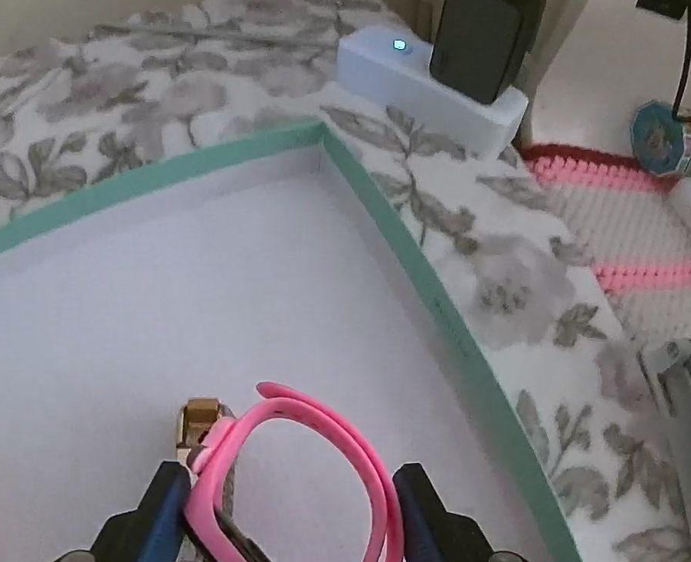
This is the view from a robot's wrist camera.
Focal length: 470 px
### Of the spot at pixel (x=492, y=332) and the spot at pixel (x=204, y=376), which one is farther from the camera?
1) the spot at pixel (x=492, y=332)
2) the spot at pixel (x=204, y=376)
1

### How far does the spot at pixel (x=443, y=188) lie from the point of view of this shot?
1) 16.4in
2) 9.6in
2

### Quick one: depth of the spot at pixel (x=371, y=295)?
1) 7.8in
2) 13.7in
1

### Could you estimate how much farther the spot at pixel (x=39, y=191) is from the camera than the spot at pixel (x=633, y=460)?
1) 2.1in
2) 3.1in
1

